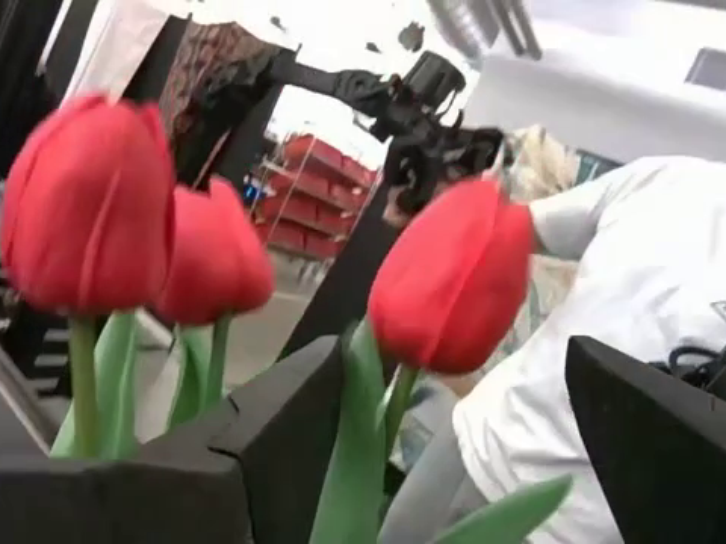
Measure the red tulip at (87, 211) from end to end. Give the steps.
Physical span ≈ 4.6 cm
Opposite edges: (78, 314), (99, 97)
Span in pixels = √((99 − 78)² + (314 − 97)²) = 218 px
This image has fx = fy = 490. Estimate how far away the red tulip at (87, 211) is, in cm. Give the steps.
Distance = focal length × physical span / span in pixels = 490 × 4.6 / 218 = 10.3 cm
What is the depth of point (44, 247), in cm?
9.6
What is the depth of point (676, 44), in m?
3.090
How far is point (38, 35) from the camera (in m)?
0.586
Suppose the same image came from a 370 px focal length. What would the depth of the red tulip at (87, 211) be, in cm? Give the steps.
Distance = focal length × physical span / span in pixels = 370 × 4.6 / 218 = 7.8 cm
